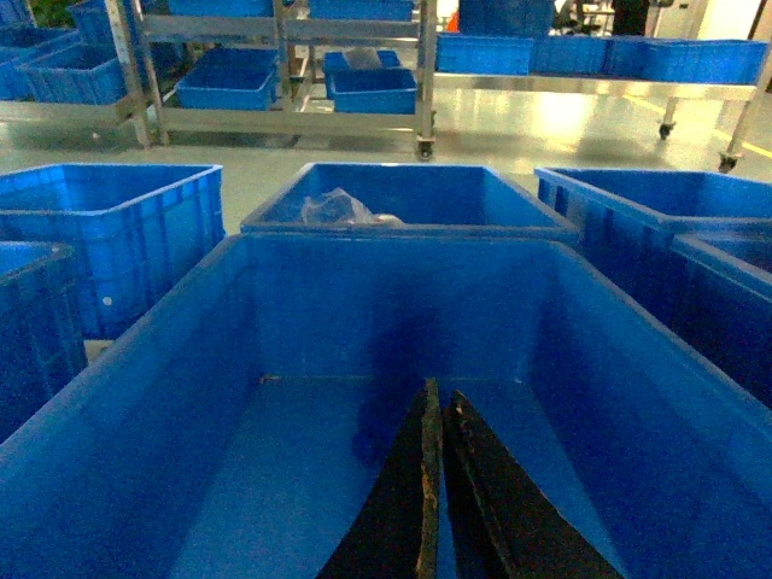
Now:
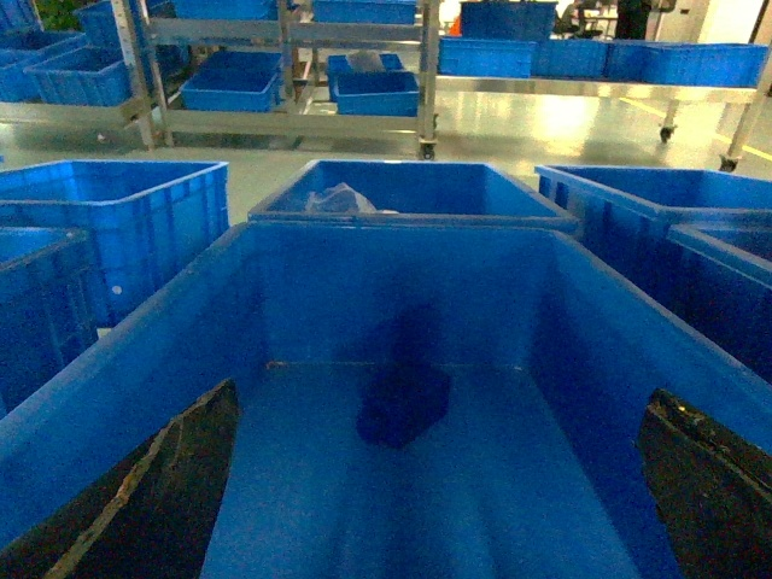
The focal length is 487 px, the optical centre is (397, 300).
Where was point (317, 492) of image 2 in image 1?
[312, 519]
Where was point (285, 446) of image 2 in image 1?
[279, 468]
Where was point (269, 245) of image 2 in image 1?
[262, 258]
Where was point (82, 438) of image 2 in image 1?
[57, 487]
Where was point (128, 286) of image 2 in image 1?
[119, 297]
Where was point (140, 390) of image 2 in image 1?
[123, 425]
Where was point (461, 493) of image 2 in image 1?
hidden
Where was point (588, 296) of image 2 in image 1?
[591, 313]
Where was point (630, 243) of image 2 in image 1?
[632, 251]
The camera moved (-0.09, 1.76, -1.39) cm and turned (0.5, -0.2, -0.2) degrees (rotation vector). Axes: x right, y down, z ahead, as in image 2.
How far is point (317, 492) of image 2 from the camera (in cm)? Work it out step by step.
Match in image 1: (312, 519)
Lens distortion: small
Without the rotation = (312, 519) rotated by (-0.5, 0.2, 0.2) degrees = (313, 524)
Parallax in y = 524 - 492 = 32 px
Pixels from centre = 524 - 300 = 224 px
Depth = (focal length · move down - pixels from centre · move ahead) / parallax = (487 · 1.76 - 224 · (-1.39)) / 32 = (857.12 - (-311.36)) / 32 = 1168.48 / 32 = 36.5 cm
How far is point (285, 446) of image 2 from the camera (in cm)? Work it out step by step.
Match in image 1: (279, 468)
Lens distortion: small
Without the rotation = (279, 468) rotated by (-0.5, 0.2, 0.2) degrees = (280, 472)
Parallax in y = 472 - 446 = 26 px
Pixels from centre = 472 - 300 = 172 px
Depth = (focal length · move down - pixels from centre · move ahead) / parallax = (487 · 1.76 - 172 · (-1.39)) / 26 = (857.12 - (-239.08)) / 26 = 1096.2 / 26 = 42.2 cm
